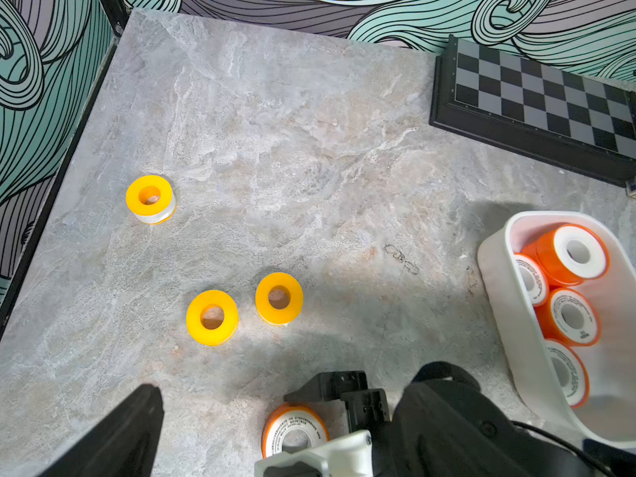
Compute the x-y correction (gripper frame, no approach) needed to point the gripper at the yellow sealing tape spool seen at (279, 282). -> 0.2 centimeters to the left and 10.5 centimeters down.
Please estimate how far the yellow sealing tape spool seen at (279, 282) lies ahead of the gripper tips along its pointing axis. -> Roughly 21.4 centimeters.
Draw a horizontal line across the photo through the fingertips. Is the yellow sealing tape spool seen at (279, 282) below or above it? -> Above.
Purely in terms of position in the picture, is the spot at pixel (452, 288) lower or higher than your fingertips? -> Higher.
